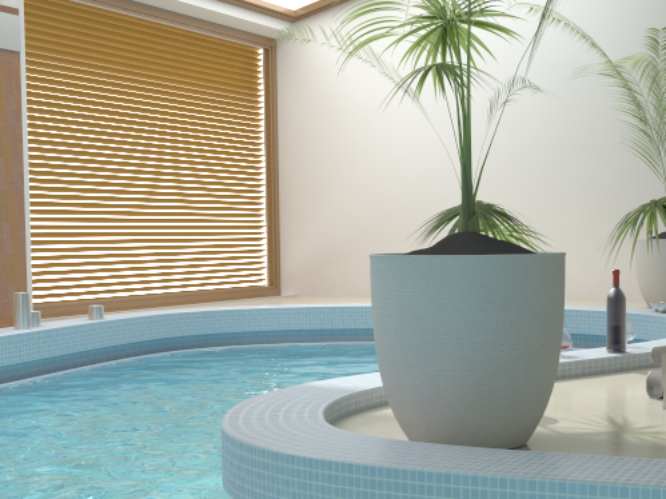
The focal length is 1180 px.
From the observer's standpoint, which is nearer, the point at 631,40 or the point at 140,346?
the point at 140,346

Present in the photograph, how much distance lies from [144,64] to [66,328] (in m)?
4.44

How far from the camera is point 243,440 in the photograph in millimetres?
3676

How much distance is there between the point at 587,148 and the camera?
1222cm

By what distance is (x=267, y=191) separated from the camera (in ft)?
45.9

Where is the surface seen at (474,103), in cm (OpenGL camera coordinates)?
(154, 158, -1283)

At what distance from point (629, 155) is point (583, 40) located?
129cm

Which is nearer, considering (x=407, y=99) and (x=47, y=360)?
(x=47, y=360)

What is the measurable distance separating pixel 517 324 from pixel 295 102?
34.5 feet

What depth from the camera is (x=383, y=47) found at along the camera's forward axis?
13368 mm

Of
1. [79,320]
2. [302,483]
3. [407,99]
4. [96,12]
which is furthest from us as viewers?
[407,99]

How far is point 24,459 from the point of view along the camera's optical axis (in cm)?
528

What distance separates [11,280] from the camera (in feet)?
31.5

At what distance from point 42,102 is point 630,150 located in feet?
18.9

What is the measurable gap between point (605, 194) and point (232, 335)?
13.9ft

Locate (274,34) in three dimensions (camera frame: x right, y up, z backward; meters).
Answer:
(-0.66, 2.47, -13.83)

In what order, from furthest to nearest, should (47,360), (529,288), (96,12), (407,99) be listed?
(407,99), (96,12), (47,360), (529,288)

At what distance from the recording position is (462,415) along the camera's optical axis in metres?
3.71

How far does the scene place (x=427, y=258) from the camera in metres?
3.68

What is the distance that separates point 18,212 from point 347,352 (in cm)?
286

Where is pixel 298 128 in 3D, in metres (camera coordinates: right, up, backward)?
(-0.39, 1.40, -13.93)

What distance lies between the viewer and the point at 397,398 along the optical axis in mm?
3843

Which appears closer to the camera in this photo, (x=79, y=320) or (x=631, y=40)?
(x=79, y=320)
